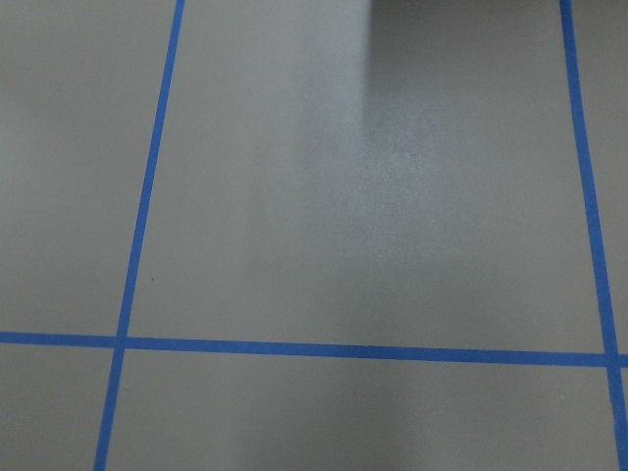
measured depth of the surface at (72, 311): 41.3 centimeters.
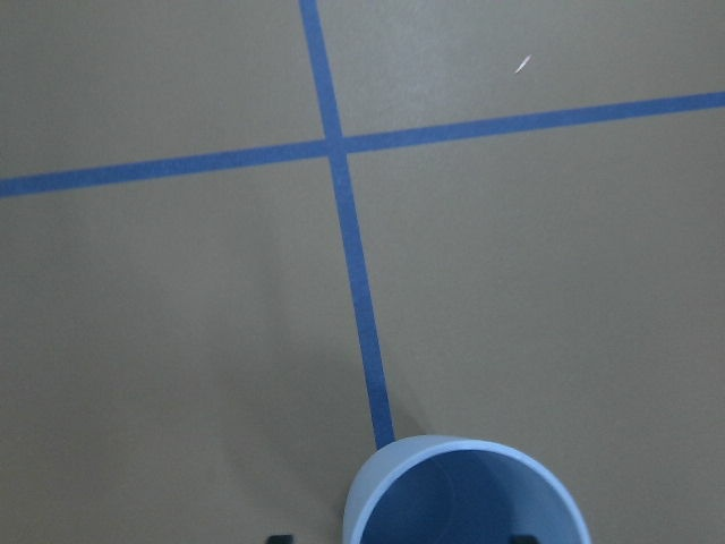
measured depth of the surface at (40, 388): 25.7 centimeters.
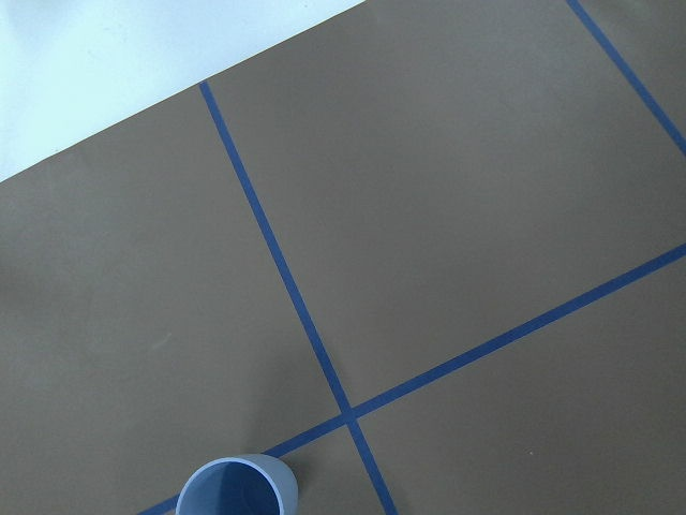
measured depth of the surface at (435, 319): 46.8 centimeters.
